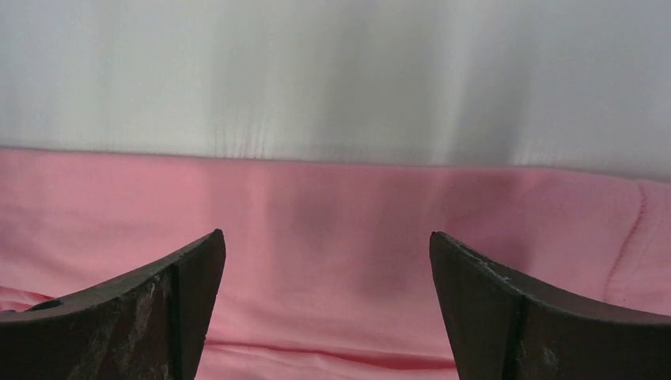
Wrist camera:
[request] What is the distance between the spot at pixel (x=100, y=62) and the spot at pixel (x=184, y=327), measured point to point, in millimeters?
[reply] 178
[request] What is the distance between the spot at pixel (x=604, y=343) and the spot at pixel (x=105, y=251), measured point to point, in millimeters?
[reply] 254
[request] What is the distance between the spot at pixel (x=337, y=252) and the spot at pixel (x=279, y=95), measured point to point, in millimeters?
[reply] 85
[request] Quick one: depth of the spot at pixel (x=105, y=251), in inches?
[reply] 8.6
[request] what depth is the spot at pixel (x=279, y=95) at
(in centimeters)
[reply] 17.3
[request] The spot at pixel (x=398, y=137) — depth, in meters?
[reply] 0.160
